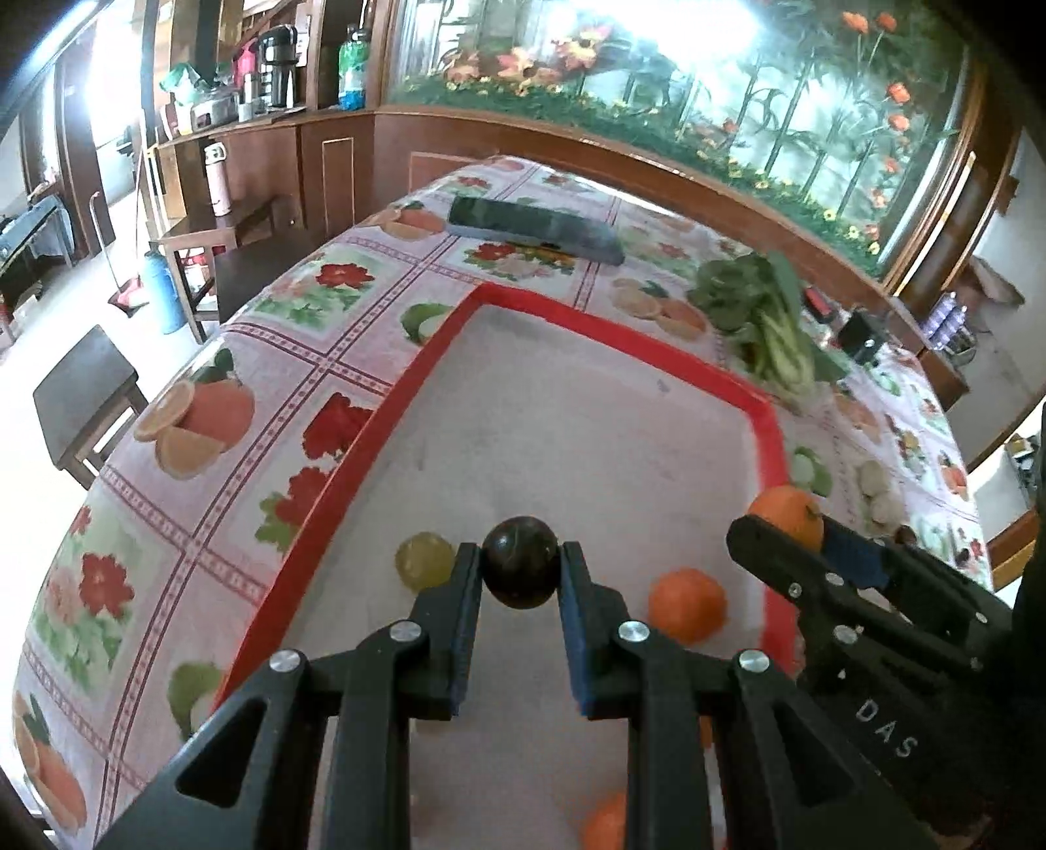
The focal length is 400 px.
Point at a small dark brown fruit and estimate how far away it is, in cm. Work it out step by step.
Location: (521, 550)
Edges: (514, 517), (524, 608)
Size in pixels = sqrt((524 - 514)**2 + (608 - 517)**2) = 92 px
Actual size ~ 2.8 cm
Depth = focal length * actual size / size in pixels = 400 * 2.8 / 92 = 12.2 cm
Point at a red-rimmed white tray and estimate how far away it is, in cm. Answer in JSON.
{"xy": [542, 408], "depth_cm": 21.1}
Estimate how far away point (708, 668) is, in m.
0.069
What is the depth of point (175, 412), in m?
0.158
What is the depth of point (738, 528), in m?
0.127
